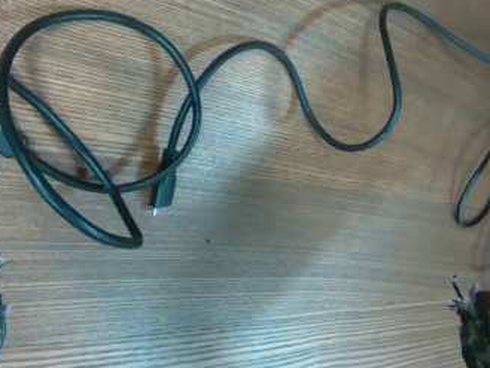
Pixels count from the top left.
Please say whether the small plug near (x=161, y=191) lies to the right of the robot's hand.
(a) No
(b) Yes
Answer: (a) No
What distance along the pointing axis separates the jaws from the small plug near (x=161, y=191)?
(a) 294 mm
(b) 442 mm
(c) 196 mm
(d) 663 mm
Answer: (c) 196 mm
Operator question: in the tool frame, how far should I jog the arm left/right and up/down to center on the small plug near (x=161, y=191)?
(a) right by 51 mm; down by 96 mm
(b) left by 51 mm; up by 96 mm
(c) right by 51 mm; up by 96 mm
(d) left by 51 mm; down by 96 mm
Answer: (d) left by 51 mm; down by 96 mm
